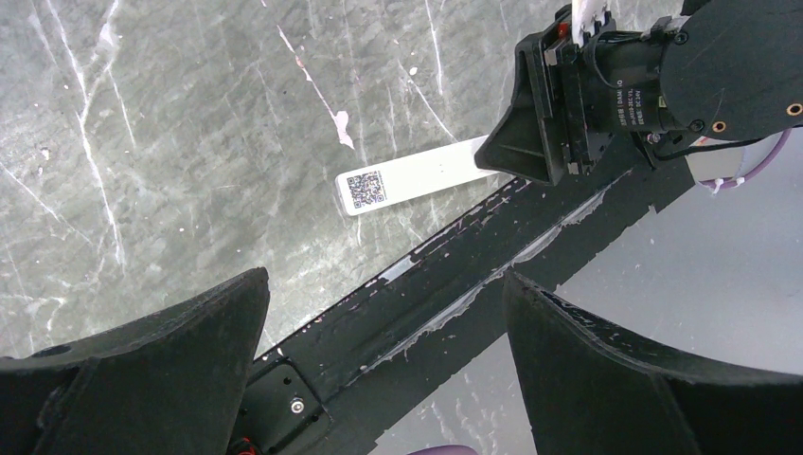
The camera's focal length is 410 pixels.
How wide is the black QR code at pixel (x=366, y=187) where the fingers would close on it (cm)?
roughly 2.8 cm
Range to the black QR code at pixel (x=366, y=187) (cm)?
Around 33.1 cm.
